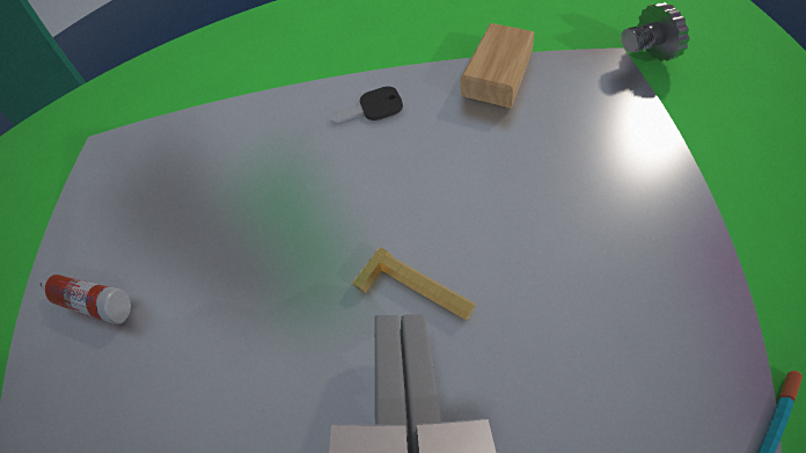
- distance from camera to the marker at 88,298: 0.153m
- distance from camera to the hex key at 412,282: 0.146m
- distance from camera to the block at 498,65: 0.195m
- distance from camera to the key at 373,106: 0.212m
- distance from camera to the bolt at 658,33: 0.180m
- distance from camera to the surface at 256,274: 0.168m
